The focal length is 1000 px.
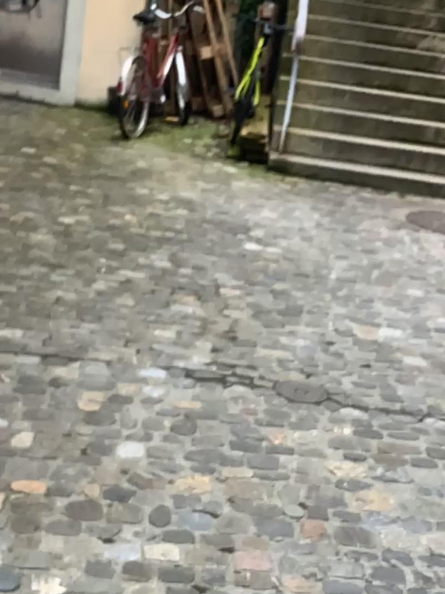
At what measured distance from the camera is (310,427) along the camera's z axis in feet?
10.9

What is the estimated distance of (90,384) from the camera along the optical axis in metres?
3.40

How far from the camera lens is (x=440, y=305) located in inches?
182

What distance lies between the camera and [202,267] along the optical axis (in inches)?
184

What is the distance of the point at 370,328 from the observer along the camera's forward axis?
422 centimetres

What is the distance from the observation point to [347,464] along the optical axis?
10.3 ft

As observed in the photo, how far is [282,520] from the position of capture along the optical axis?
2.79 m

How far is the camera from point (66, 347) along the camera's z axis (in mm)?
3650

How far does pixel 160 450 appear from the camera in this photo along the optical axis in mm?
3065
